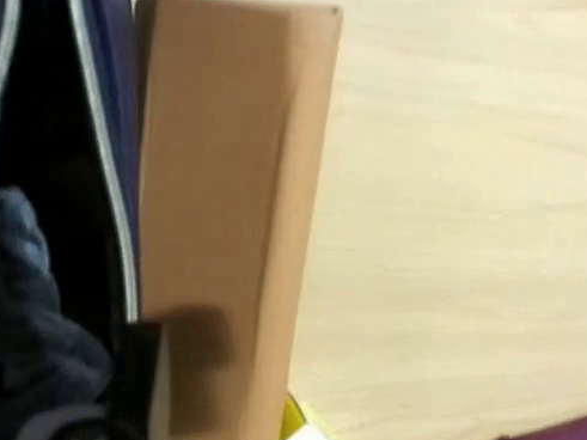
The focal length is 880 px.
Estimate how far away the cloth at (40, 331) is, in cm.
21.8
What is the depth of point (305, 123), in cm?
27.5
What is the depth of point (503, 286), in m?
0.391
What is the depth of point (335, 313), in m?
0.375
